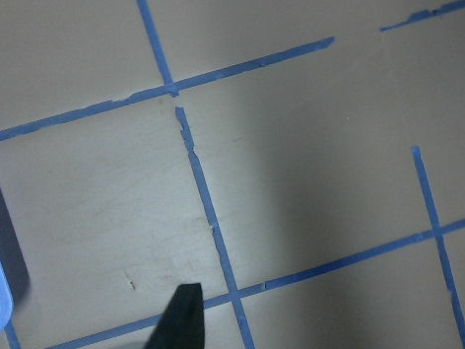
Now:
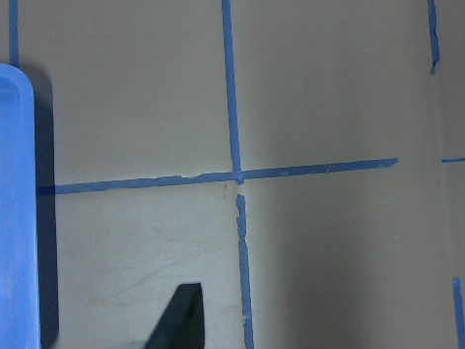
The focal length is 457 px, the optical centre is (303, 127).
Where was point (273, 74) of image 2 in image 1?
out of view
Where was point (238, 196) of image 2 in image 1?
[177, 109]
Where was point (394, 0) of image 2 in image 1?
out of view
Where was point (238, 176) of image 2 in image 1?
[172, 89]
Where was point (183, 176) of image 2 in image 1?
[114, 100]
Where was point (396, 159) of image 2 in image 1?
[332, 37]
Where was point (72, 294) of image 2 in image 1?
[32, 239]
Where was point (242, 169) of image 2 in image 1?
[174, 80]
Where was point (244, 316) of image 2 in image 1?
[211, 226]
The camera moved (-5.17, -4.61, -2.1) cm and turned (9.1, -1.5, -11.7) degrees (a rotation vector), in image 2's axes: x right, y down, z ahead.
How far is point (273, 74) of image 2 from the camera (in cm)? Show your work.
In image 1: out of view, so can't triangulate
Depth ≈ 53.1 cm
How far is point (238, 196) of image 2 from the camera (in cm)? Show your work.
In image 1: (177, 109)
Lens distortion: small
Without the rotation = (177, 109) rotated by (-9.1, 1.5, 11.7) degrees = (188, 157)
Shift in x = 188 - 238 = -50 px
Pixels from centre = 188 - 303 = -115 px
Depth = (focal length · move right - pixels from centre · move ahead) / shift = (457 · (-5.17) - (-115) · (-2.1)) / (-50) = (-2362.69 - 241.5) / (-50) = -2604.19 / (-50) = 52.1 cm
